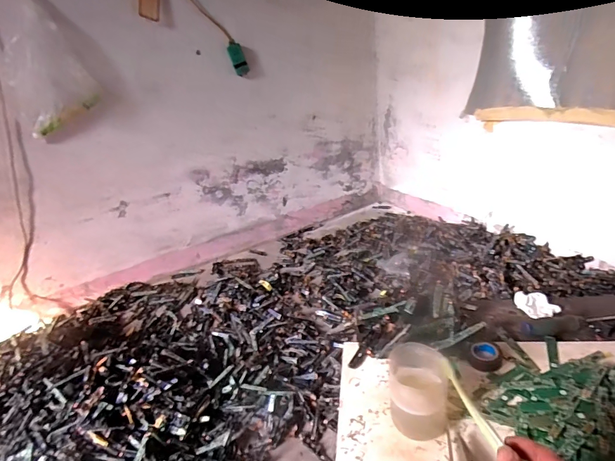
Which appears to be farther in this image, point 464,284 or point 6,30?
point 464,284

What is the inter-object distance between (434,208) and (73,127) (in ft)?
4.88

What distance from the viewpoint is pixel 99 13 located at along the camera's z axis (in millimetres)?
1129

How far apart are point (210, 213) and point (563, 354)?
1.39 m

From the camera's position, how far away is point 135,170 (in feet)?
4.81

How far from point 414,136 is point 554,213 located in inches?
26.37

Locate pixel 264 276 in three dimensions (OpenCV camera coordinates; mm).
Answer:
(-179, 189, 1572)

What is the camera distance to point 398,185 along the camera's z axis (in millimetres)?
1928

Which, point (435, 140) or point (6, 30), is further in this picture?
point (435, 140)

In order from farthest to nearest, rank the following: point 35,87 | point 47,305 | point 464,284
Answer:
point 47,305
point 464,284
point 35,87

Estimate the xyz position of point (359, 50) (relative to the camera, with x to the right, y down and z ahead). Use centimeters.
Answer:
(22.9, -80.0, 169.4)

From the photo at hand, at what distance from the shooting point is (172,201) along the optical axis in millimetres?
1580

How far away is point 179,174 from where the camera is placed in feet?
5.05

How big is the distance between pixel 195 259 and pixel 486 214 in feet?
4.11

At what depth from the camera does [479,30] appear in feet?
4.27

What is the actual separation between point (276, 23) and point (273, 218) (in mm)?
824

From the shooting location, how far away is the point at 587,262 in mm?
1268

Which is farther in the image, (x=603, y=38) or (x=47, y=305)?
(x=47, y=305)

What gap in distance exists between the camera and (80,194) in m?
1.40

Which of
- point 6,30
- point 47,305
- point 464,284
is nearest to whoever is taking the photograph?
point 6,30

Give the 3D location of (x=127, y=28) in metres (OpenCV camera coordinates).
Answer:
(-0.562, -0.629, 1.190)

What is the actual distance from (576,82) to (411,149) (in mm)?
726

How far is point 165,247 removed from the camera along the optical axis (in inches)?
65.67
